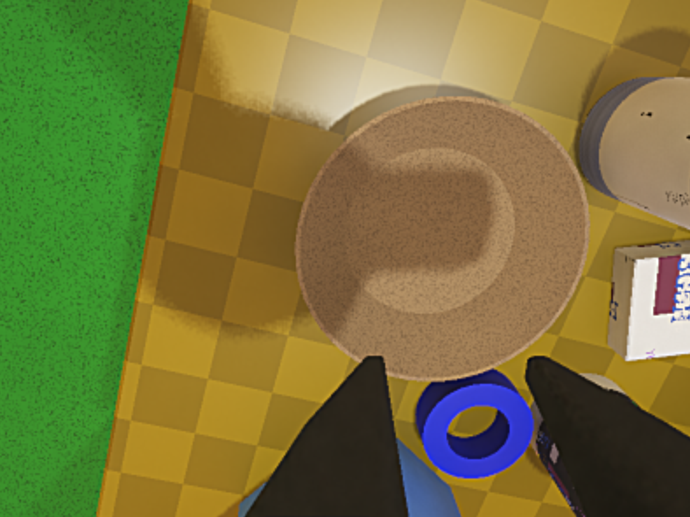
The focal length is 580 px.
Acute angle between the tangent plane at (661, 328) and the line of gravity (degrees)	90
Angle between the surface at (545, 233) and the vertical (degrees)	40
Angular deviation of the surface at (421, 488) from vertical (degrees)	0
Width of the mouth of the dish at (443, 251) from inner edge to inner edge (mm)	122
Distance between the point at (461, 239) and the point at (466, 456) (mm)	113
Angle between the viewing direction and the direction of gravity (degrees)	19
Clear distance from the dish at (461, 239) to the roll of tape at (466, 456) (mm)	15
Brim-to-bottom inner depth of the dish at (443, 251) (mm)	26
